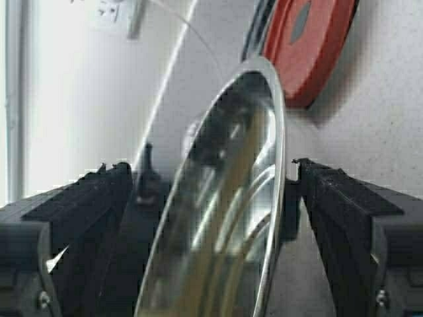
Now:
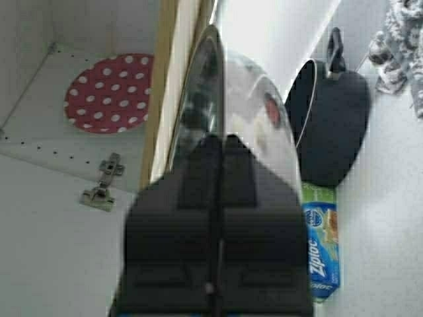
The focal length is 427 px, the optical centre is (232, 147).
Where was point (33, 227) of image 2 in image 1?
out of view
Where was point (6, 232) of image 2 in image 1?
out of view
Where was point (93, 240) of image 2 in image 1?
out of view
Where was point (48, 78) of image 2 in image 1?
out of view
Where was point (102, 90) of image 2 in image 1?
out of view
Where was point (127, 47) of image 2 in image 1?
out of view
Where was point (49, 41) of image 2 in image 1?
out of view
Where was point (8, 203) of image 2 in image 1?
out of view
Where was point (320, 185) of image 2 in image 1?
out of view
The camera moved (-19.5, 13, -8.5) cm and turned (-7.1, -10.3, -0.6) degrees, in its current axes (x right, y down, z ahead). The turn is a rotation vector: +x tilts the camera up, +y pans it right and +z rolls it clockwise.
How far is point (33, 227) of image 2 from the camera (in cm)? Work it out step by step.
Match in image 1: out of view, so can't triangulate
Depth by eye ≈ 70.0 cm
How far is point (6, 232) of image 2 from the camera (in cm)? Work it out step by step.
Match in image 1: out of view, so can't triangulate
Depth by eye ≈ 68.7 cm
